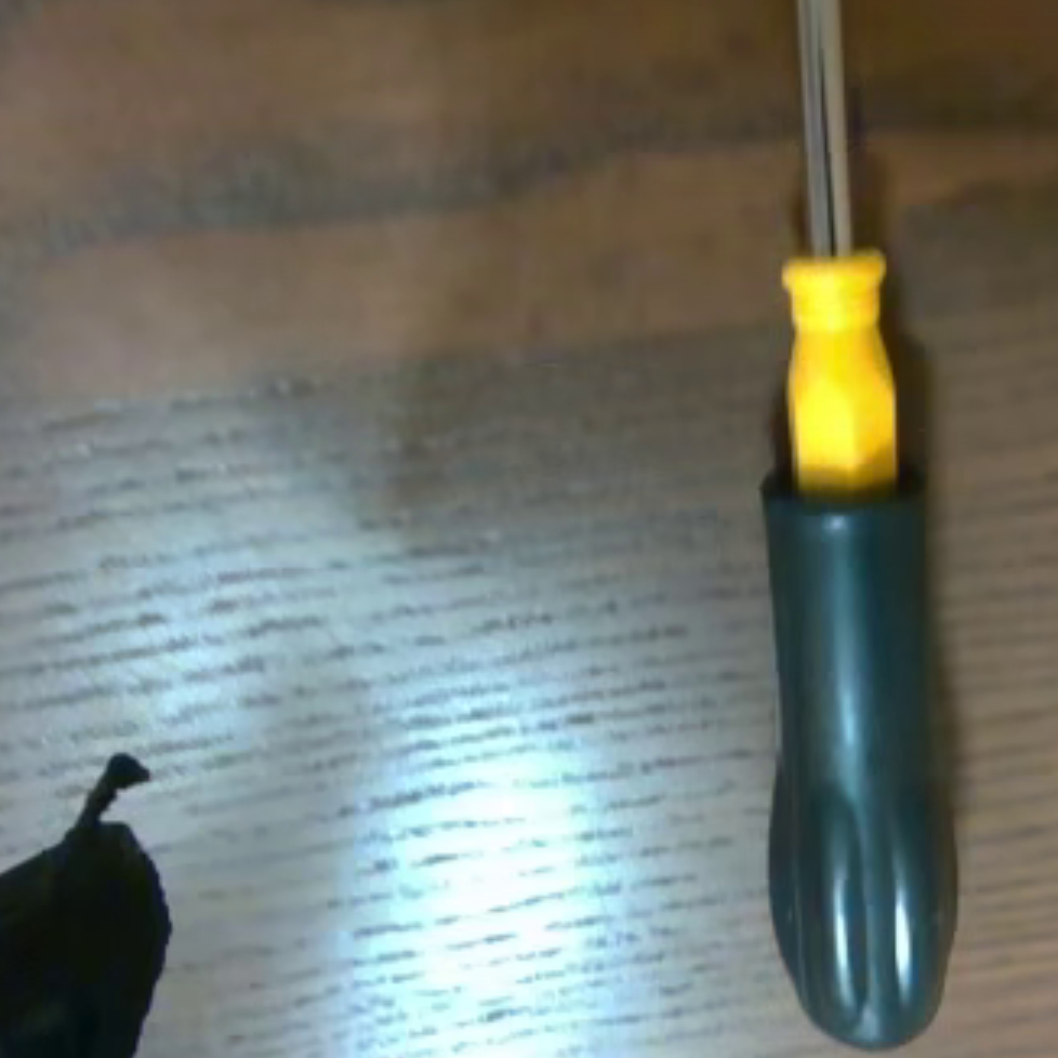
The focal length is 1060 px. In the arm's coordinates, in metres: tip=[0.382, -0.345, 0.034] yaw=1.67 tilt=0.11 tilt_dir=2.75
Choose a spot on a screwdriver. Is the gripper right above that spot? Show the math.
Screwdriver: at (864, 822)
Where the gripper would land: (639, 691)
Error right in the picture ≈ 0.025 m
Error up in the picture ≈ -0.008 m
Picture right, in the arm's axes = (cos(yaw), sin(yaw)) = (cos(1.67), sin(1.67)) = (-0.099, 0.995)
Picture up, in the arm's axes = (-sin(yaw), cos(yaw)) = (-0.995, -0.099)
Move = error right × picture right + error up × picture up = 0.025 × (-0.099, 0.995) + (-0.008) × (-0.995, -0.099) = (0.005, 0.026) m
Target = tip + move = (0.382, -0.345) + (0.005, 0.026) = (0.387, -0.319) m
Length of the move = √(0.005² + 0.026²) = 0.026 m
Lined up (within 0.02 m)? 0.026 ≥ 0.02, so no
